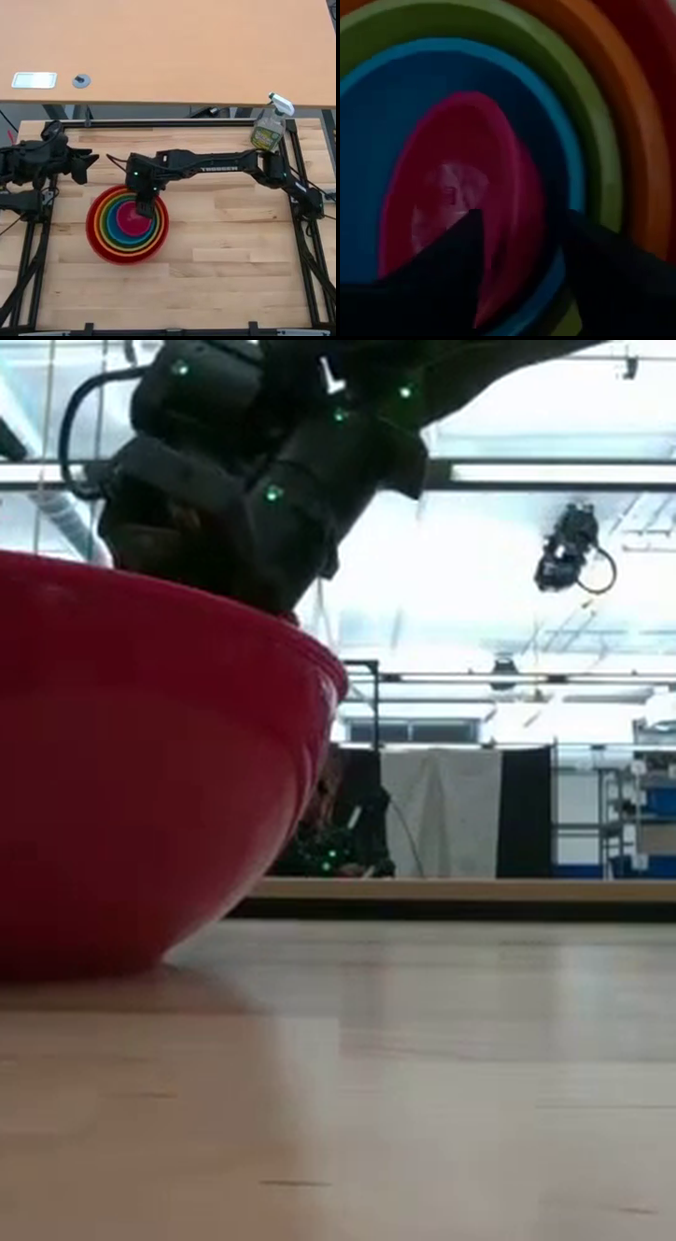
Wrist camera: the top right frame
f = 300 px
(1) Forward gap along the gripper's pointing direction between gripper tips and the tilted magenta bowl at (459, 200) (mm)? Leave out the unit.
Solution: 28
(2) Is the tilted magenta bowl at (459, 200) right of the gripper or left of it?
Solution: left
